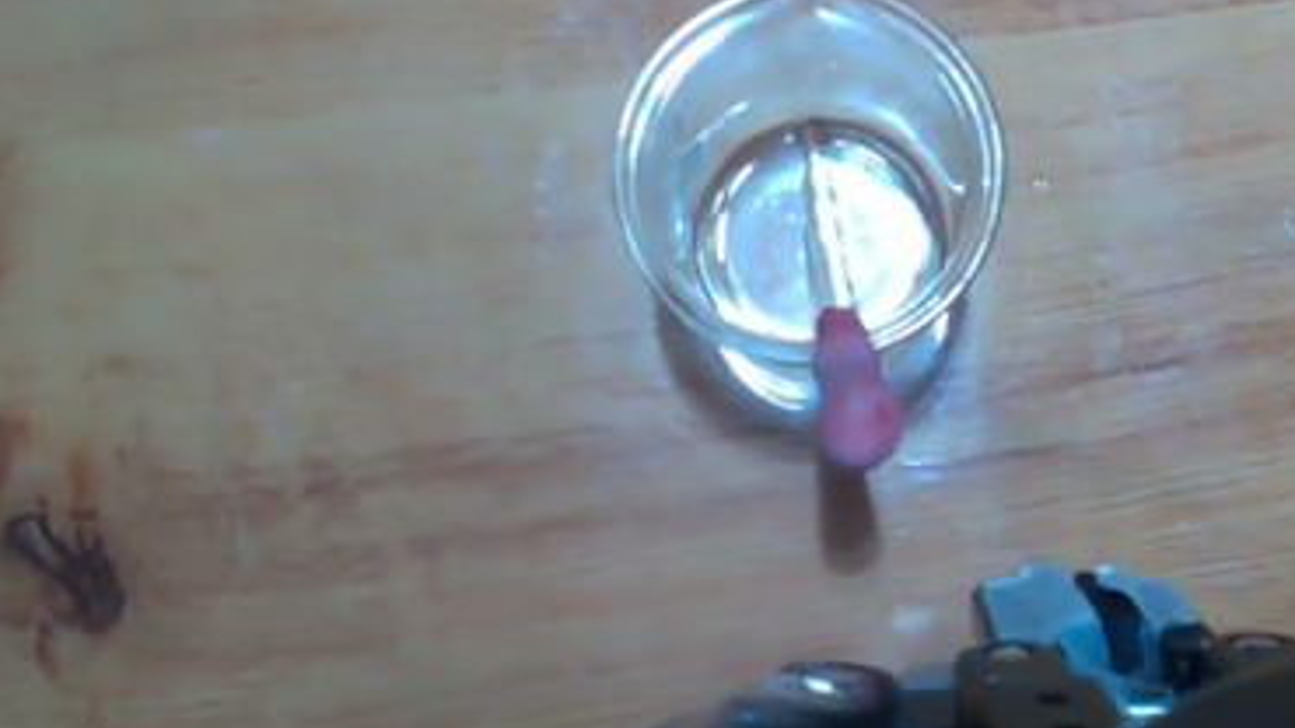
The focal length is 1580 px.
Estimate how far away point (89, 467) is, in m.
0.37
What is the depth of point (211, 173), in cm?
38.1
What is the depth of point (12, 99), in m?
0.39
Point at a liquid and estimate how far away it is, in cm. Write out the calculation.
Position in the image: (824, 236)
Opposite edges: (694, 261), (936, 203)
Size in pixels = sqrt((936 - 694)^2 + (261 - 203)^2) = 249 px
Real size: about 5.9 cm
Distance = focal length * real size / size in pixels = 1580 * 5.9 / 249 = 37.4 cm
